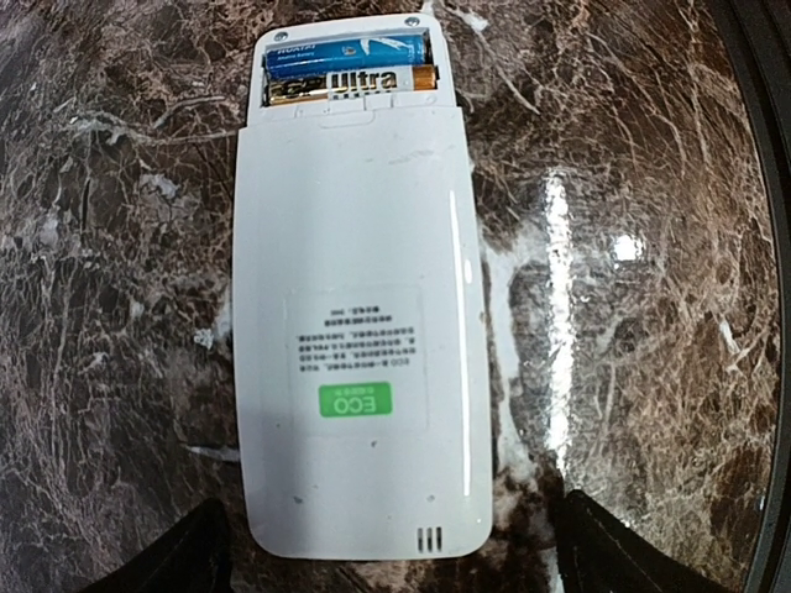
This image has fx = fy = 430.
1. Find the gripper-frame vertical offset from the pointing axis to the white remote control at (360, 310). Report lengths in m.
0.05 metres up.
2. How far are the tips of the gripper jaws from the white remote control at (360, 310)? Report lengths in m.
Approximately 0.05 metres.
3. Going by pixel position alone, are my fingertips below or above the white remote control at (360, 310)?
Below.
